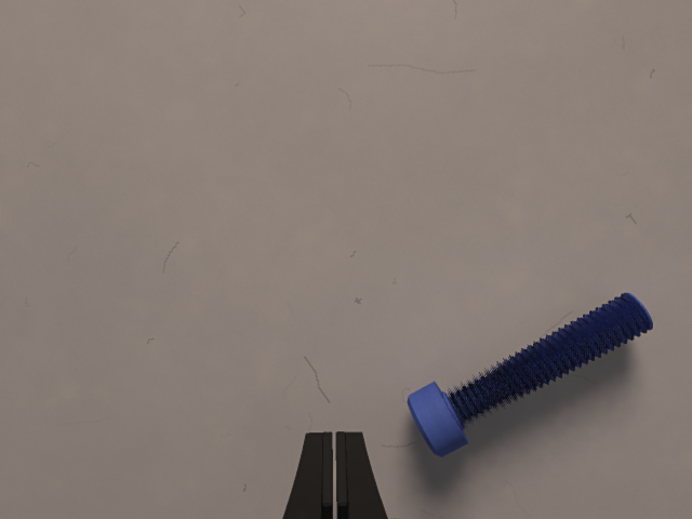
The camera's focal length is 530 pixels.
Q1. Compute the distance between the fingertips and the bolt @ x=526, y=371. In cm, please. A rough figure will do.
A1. 5

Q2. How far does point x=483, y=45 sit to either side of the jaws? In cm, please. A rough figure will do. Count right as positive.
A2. +5

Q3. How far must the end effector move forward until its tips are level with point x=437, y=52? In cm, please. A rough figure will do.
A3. 7

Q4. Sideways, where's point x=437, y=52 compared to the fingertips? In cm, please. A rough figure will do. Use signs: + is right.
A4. +3

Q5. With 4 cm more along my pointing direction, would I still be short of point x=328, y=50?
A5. yes

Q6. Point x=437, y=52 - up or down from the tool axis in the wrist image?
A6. up

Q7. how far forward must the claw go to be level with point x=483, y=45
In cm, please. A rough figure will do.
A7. 7

